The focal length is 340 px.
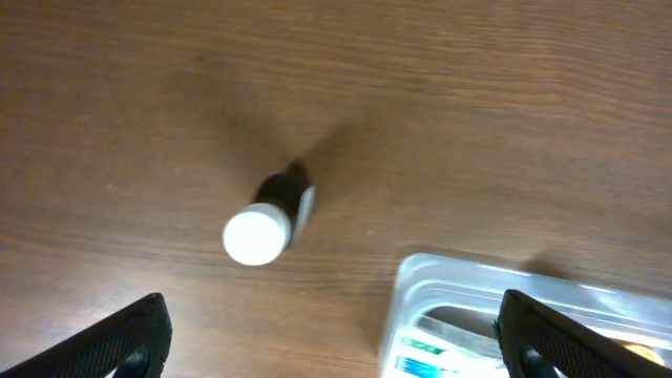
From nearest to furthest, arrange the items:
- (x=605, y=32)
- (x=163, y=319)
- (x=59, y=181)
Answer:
(x=163, y=319), (x=605, y=32), (x=59, y=181)

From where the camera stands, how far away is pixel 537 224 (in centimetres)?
27.1

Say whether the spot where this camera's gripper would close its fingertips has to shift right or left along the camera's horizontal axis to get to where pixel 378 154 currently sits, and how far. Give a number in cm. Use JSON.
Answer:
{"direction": "right", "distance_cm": 3.4}

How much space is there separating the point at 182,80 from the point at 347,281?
0.704ft

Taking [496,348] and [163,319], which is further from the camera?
[496,348]

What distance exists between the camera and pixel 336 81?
0.265 m

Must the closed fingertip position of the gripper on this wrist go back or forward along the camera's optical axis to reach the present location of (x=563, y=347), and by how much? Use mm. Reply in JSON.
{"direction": "back", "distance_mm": 26}

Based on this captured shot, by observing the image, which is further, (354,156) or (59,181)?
(59,181)

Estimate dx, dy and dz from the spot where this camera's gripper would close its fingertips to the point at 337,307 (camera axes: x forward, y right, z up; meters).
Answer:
(0.200, 0.002, -0.068)

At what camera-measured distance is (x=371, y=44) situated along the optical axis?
0.259m

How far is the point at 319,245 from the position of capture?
0.288 m

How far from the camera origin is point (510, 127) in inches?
10.28

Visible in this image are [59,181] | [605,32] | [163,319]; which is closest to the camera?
[163,319]

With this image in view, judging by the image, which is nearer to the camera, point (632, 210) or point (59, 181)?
point (632, 210)

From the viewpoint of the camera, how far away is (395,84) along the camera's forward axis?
0.861ft

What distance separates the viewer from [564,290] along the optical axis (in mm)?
278

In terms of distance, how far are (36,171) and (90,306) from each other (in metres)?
0.130

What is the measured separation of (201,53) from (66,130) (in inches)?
5.41

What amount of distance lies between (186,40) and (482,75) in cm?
23.2

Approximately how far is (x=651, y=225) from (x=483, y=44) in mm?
194

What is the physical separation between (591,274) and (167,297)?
0.363m

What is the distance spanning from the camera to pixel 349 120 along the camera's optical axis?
0.269m

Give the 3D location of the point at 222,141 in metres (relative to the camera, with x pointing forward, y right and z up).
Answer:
(0.280, -0.094, 0.040)

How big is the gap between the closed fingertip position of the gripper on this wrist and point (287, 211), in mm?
107

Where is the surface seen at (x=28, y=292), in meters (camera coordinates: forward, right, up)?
(0.316, -0.288, -0.096)

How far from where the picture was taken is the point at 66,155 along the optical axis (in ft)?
0.957

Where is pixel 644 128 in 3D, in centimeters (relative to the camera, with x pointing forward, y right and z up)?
(25.4, 23.2, 4.6)
